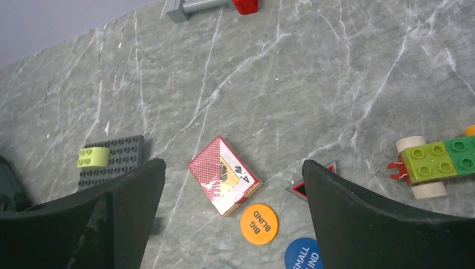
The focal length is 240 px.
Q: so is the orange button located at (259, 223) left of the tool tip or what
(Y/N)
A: N
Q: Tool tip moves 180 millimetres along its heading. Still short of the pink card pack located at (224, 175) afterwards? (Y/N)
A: N
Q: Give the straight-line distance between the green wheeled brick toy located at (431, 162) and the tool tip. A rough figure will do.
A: Around 19 centimetres, I'd say.
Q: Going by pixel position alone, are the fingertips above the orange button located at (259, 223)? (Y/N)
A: Y.
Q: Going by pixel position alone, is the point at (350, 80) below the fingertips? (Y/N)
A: N.
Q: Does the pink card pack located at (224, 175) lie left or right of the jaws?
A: Left.
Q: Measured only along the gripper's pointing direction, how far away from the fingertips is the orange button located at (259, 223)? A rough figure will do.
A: Something like 3 centimetres.
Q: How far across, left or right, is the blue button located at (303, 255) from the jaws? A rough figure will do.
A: 8 centimetres right, more or less.
